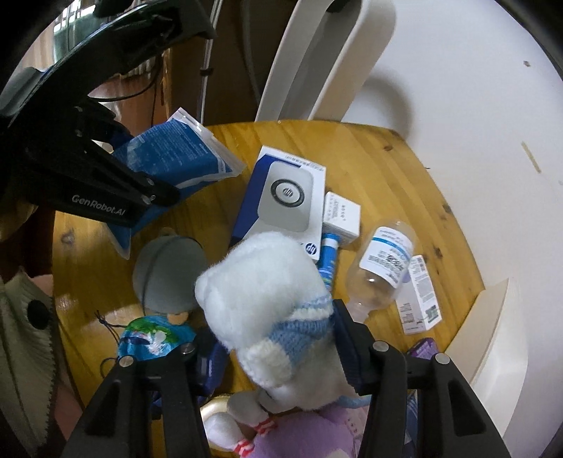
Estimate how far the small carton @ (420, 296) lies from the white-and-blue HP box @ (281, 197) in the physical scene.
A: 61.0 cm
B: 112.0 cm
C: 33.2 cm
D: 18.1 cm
D: 18.1 cm
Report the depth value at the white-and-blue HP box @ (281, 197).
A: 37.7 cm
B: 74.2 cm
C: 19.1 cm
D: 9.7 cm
C: 19.1 cm
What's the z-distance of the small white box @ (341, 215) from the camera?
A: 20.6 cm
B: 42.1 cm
A: 20.6 cm
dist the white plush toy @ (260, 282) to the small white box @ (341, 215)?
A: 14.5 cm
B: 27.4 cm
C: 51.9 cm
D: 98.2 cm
A: 14.5 cm
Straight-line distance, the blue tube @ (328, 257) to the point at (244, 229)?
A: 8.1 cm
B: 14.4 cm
A: 8.1 cm
